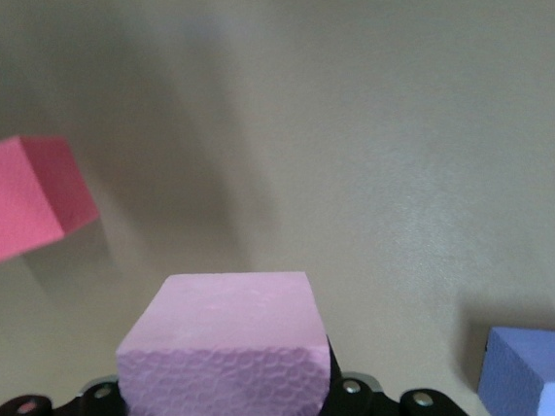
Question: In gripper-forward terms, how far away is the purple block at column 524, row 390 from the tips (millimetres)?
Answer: 53

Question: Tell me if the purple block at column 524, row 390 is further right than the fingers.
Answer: yes

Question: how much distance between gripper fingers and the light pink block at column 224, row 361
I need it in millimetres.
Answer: 58

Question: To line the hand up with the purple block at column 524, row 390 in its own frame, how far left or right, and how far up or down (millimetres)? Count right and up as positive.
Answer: [169, -55]

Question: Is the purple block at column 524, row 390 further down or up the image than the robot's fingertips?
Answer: down

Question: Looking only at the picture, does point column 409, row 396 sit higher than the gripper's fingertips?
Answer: no

